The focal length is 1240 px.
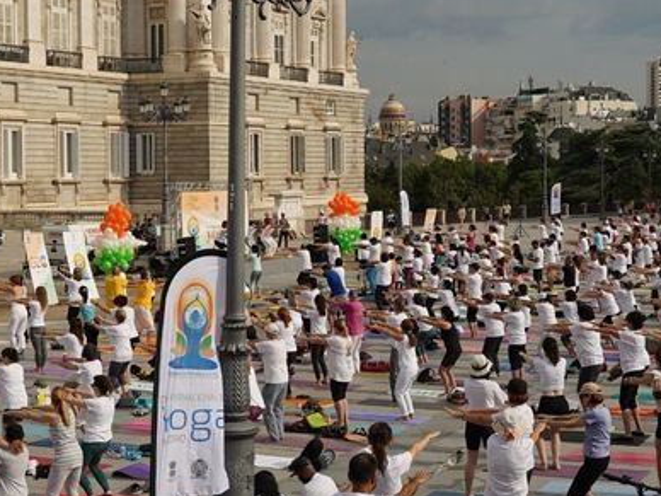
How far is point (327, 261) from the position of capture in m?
32.3

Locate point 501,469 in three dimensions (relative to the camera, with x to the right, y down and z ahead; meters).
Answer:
(1.36, 1.77, 9.86)

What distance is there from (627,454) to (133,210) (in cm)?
4905

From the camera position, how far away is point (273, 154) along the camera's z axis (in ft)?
220

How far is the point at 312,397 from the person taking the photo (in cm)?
1932

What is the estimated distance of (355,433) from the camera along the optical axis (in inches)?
650

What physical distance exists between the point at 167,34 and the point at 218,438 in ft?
178

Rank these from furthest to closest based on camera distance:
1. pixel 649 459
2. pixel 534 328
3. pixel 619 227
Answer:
pixel 619 227 → pixel 534 328 → pixel 649 459

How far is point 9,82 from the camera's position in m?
55.3

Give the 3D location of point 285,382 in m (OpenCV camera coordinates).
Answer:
(-0.58, 1.73, 16.09)

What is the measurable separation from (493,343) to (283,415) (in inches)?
147

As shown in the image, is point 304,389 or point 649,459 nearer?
point 649,459

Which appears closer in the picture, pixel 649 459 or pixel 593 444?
pixel 593 444

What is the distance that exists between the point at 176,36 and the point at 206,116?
425 cm

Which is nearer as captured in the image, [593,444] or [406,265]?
[593,444]

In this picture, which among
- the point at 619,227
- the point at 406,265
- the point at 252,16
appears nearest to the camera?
the point at 406,265

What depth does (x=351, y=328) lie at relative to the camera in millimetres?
19870

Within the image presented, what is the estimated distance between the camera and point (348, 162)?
2927 inches

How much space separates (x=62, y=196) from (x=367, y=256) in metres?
27.7

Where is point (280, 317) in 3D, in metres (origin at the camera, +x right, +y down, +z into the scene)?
(-0.71, 1.00, 17.84)

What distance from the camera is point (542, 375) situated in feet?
46.4

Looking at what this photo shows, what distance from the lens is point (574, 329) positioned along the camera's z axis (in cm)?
1646

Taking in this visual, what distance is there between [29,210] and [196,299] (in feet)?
150
